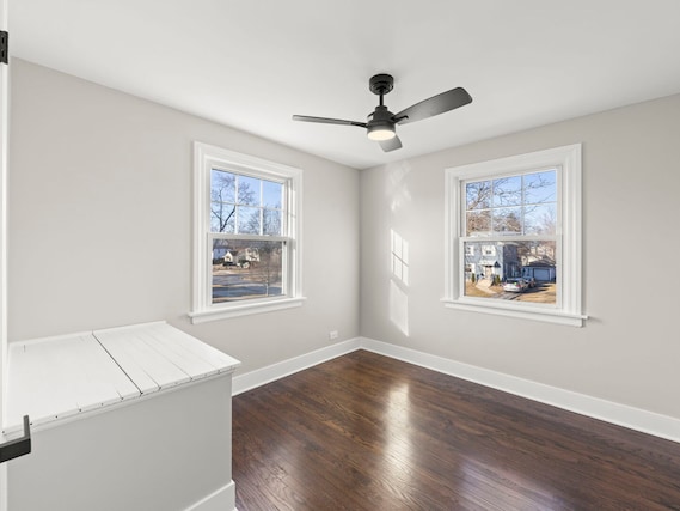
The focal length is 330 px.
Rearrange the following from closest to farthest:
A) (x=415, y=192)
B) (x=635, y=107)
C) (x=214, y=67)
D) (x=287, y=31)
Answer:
1. (x=287, y=31)
2. (x=214, y=67)
3. (x=635, y=107)
4. (x=415, y=192)

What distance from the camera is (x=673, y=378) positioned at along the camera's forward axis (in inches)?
94.8

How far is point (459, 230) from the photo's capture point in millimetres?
3659

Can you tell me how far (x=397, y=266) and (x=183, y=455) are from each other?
3092 millimetres

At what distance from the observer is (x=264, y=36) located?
72.6 inches

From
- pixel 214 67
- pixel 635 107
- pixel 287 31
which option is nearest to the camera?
pixel 287 31

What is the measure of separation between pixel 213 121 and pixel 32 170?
1374 millimetres

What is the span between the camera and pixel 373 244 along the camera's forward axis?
4.42 metres

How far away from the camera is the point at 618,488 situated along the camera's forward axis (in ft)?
6.29

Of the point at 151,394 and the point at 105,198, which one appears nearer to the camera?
the point at 151,394

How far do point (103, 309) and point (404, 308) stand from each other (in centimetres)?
305

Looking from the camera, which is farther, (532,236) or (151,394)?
(532,236)

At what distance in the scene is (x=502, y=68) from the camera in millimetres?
2119

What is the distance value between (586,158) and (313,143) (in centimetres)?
253

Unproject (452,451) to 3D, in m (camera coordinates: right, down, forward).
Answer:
(0.78, 1.36, 2.25)

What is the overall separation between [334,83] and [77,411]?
7.59 ft

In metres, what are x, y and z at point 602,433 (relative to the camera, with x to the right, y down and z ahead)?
(2.02, 1.37, 2.47)

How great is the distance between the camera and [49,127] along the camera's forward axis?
216 cm

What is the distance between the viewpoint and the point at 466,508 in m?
1.78

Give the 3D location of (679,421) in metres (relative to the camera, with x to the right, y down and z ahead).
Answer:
(2.52, 1.23, 2.38)

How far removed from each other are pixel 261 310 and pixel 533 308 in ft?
8.84

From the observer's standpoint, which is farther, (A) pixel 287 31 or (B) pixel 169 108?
(B) pixel 169 108

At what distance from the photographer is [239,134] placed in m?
3.19
